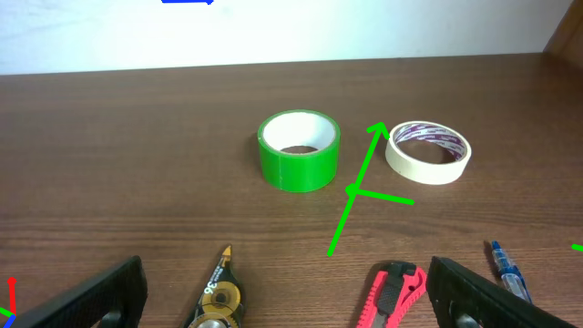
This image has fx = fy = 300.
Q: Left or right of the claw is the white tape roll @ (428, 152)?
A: Right.
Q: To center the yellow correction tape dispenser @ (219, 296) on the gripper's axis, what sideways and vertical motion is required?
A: 0.054 meters left / 0.115 meters down.
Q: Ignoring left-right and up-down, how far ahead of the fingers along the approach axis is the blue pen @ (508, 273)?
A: 0.108 meters.
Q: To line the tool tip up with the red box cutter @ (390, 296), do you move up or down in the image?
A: Down.
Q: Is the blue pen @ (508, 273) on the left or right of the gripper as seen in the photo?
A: Right.
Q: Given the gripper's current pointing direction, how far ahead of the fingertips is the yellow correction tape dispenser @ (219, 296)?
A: 0.090 meters.
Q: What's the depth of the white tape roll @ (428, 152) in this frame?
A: 0.366 meters.
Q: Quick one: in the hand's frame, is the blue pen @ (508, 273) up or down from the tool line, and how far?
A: 0.108 meters down.
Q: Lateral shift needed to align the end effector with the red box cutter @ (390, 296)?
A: 0.076 meters right.
